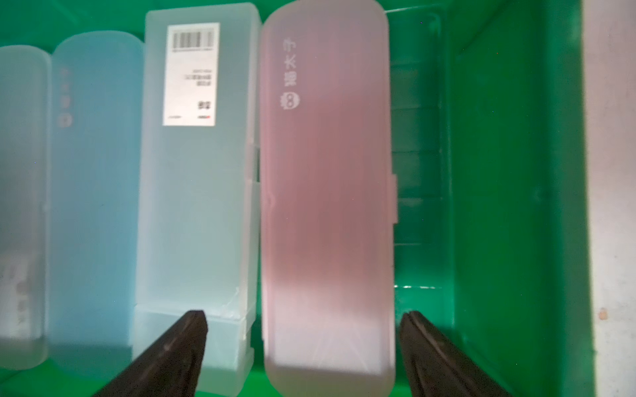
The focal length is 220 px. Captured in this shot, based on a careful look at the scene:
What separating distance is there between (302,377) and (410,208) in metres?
0.112

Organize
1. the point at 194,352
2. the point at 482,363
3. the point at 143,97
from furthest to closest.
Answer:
the point at 143,97 > the point at 482,363 > the point at 194,352

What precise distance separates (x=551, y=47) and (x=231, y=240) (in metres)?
0.159

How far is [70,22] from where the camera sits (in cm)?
13.8

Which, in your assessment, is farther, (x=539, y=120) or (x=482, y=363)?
(x=482, y=363)

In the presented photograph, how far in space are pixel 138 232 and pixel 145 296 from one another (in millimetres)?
38

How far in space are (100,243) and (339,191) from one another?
16.2 cm

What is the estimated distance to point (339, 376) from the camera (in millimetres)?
124

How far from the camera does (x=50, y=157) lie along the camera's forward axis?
15.3cm

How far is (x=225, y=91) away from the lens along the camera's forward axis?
0.131 m

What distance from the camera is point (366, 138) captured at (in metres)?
0.127

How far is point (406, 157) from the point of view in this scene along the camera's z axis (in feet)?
0.451

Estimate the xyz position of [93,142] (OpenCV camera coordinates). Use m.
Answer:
(-0.146, -0.035, 0.151)

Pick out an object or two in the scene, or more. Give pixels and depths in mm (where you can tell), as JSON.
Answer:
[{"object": "storage box", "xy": [499, 172]}, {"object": "pencil case", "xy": [327, 206], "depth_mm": 128}]

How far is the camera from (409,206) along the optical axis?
0.451 ft

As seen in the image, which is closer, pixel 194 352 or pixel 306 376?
pixel 194 352

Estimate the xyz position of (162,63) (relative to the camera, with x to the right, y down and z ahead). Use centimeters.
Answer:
(-9.0, -7.7, 13.6)

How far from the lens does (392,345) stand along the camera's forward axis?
121 mm
